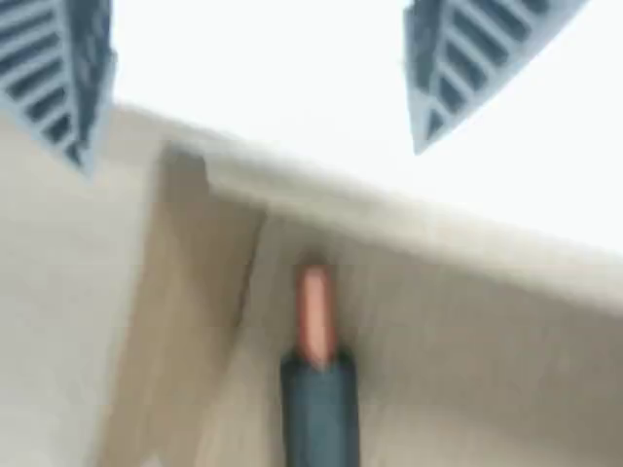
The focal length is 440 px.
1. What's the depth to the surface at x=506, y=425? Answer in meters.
0.178 meters.
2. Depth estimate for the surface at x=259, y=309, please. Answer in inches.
7.7 inches.
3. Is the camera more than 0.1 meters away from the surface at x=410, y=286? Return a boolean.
True
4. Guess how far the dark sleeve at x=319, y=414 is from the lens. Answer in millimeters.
169 millimeters.
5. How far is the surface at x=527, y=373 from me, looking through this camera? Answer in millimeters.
180 millimeters.
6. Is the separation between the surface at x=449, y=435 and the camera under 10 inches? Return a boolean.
True
